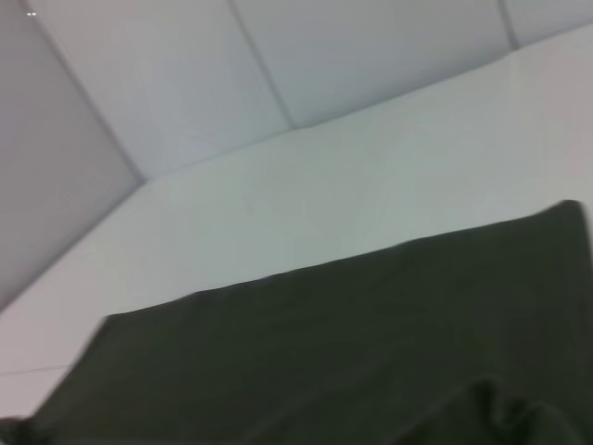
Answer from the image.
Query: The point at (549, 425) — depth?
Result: 284 mm
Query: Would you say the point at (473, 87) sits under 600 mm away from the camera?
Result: no
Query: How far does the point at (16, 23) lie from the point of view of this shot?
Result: 1049 mm
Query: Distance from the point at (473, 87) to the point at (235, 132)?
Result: 470 mm
